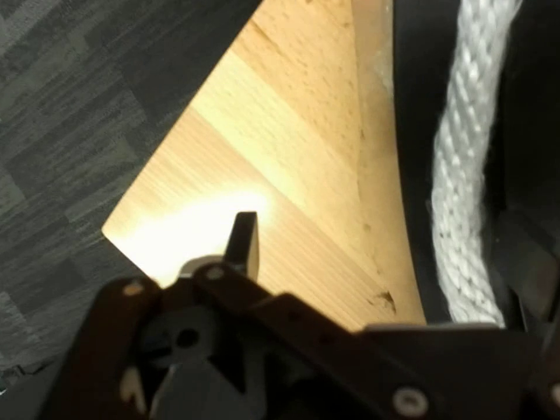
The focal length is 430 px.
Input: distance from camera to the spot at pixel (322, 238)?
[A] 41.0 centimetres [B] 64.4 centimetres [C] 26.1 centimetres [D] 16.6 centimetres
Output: [C]
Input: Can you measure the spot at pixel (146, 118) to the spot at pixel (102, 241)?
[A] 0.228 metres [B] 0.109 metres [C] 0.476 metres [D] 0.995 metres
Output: [C]
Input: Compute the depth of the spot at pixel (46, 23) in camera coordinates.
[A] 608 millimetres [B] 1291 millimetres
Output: [B]
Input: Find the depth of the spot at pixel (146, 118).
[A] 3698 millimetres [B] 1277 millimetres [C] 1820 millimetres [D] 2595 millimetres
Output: [B]
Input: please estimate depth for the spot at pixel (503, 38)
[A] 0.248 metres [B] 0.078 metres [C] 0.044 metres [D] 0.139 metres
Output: [D]
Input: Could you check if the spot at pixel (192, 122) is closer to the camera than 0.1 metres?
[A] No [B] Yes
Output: [A]
